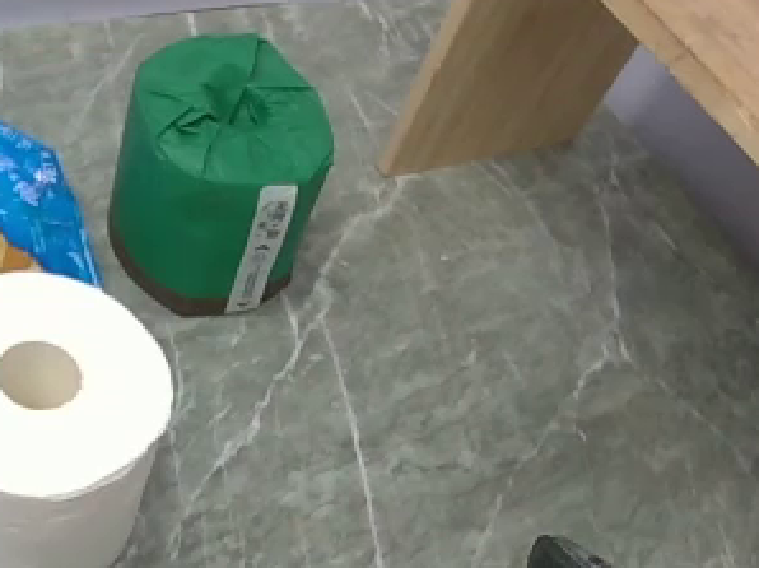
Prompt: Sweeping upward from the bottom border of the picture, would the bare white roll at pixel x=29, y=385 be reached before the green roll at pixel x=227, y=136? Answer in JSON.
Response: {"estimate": "yes"}

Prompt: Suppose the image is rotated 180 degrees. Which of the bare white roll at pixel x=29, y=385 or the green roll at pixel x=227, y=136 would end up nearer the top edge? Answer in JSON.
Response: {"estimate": "the bare white roll"}

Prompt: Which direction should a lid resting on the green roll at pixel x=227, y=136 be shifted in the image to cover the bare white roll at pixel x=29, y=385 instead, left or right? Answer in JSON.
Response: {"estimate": "left"}

